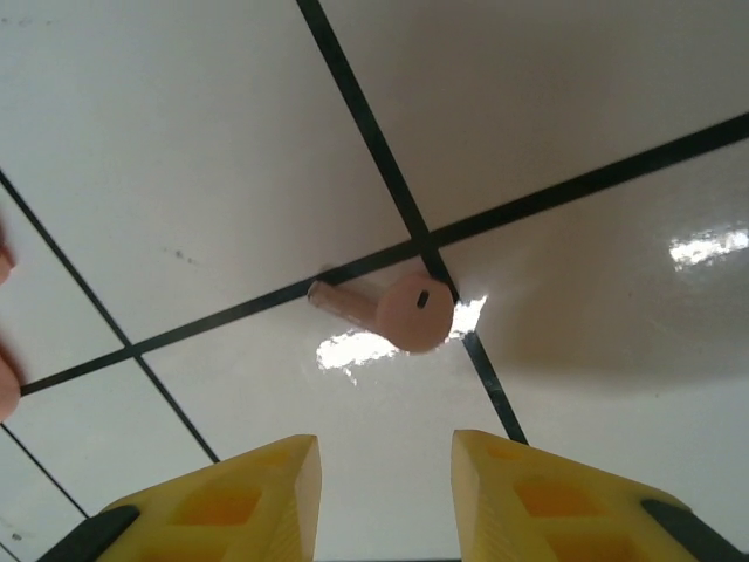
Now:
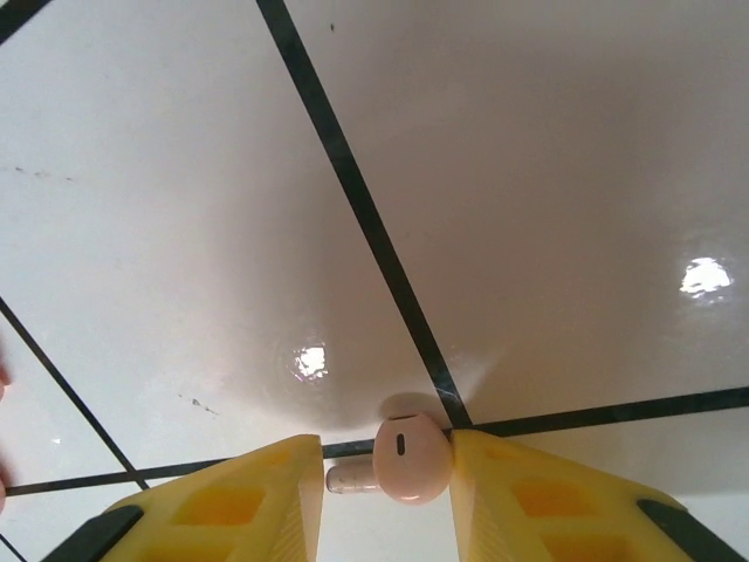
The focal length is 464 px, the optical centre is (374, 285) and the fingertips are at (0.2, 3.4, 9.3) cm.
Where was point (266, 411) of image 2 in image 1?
[248, 260]
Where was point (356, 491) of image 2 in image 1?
[340, 315]
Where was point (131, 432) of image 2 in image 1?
[126, 302]
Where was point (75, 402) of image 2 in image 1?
[76, 278]
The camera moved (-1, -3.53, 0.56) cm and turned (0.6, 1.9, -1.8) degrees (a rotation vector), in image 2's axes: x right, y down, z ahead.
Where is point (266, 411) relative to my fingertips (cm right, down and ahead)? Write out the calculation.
In image 1: (248, 260)
Lens distortion: small
Corrected for the turn = (248, 260) rotated by (-0.6, -1.9, 1.8) degrees = (232, 260)
Shift in y = 260 - 411 = -151 px
Pixels from centre = 260 - 285 = -25 px
Depth = (focal length × move down - pixels from centre × move ahead) / shift = (464 × (-3.53) - (-25) × 0.56) / (-151) = (-1637.92 - (-14)) / (-151) = -1623.92 / (-151) = 10.8 cm
Right of the camera = (x - centre x) × depth / focal length = (266 - 374) × 10.8 / 464 = -2.5 cm
Down from the camera = (y - centre y) × depth / focal length = (411 - 285) × 10.8 / 464 = 2.9 cm
Offset = (right, down, depth) - fingertips = (-2.5, 2.9, 10.8) - (0.2, 3.4, 9.3) = (-2.7, -0.5, 1.5) cm
Between the fingers? no
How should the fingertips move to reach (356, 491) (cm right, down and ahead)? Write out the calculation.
In image 1: (340, 315)
Lens distortion: small
Corrected for the turn = (340, 315) rotated by (-0.6, -1.9, 1.8) degrees = (323, 319)
Shift in y = 319 - 491 = -172 px
Pixels from centre = 319 - 285 = 34 px
Depth = (focal length × move down - pixels from centre × move ahead) / shift = (464 × (-3.53) - 34 × 0.56) / (-172) = (-1637.92 - 19.04) / (-172) = -1656.96 / (-172) = 9.6 cm
Right of the camera = (x - centre x) × depth / focal length = (356 - 374) × 9.6 / 464 = -0.4 cm
Down from the camera = (y - centre y) × depth / focal length = (491 - 285) × 9.6 / 464 = 4.3 cm
Offset = (right, down, depth) - fingertips = (-0.4, 4.3, 9.6) - (0.2, 3.4, 9.3) = (-0.6, 0.9, 0.3) cm
Between the fingers? yes
